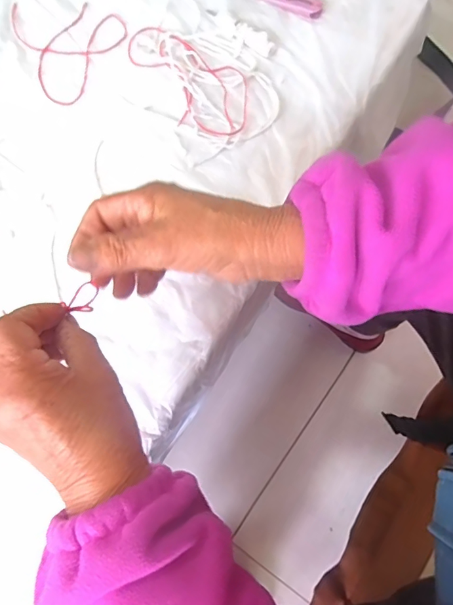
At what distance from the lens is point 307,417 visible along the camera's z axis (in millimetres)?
770

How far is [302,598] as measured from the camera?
2.255 feet

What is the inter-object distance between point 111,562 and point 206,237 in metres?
0.173

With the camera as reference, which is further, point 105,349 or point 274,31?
point 274,31

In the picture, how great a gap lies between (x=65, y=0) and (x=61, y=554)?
0.517 meters

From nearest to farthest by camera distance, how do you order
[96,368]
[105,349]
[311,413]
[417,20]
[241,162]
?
1. [96,368]
2. [105,349]
3. [241,162]
4. [417,20]
5. [311,413]

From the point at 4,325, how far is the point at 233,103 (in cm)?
31.1

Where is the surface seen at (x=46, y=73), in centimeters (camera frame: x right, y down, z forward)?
(-17.9, -22.7, 44.6)

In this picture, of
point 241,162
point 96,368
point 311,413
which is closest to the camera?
point 96,368

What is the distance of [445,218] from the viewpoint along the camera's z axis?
0.247 m

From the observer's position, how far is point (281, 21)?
0.458 meters

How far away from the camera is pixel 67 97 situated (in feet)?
1.443

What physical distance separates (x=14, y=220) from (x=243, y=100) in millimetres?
244

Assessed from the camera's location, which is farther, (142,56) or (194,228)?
(142,56)

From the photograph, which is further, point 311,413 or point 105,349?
point 311,413

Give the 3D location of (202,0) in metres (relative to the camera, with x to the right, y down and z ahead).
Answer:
(-0.025, -0.308, 0.465)

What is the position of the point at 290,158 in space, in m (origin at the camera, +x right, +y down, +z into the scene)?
(0.059, -0.135, 0.421)

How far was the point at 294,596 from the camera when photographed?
68.8 centimetres

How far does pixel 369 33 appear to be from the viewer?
0.452 meters

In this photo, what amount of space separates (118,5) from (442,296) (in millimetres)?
430

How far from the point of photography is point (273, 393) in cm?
77.7

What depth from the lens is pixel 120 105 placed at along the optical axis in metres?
0.436

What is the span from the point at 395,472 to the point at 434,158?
0.389 metres
